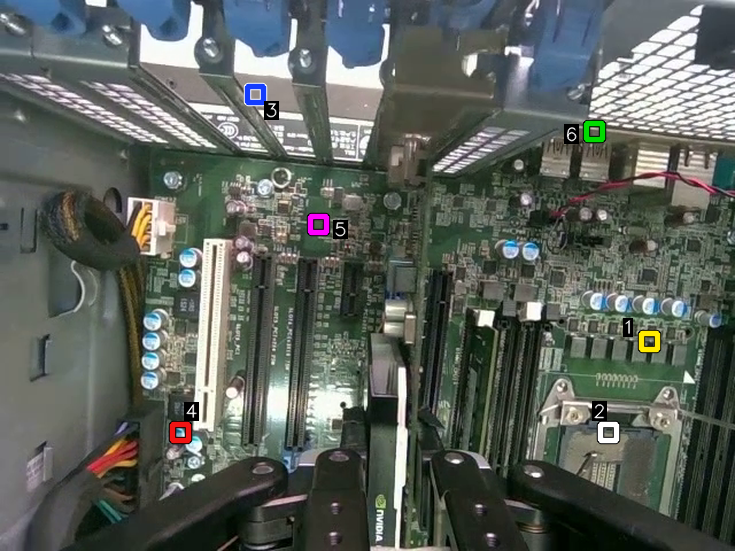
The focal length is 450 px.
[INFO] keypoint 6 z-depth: 17.7 cm
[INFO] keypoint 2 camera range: 22.4 cm
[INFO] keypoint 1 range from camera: 22.1 cm
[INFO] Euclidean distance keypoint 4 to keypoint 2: 20.8 cm
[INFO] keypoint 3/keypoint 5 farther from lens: Keypoint 5
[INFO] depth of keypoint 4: 20.8 cm
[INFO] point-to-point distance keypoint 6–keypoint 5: 12.1 cm
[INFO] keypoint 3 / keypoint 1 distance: 21.3 cm
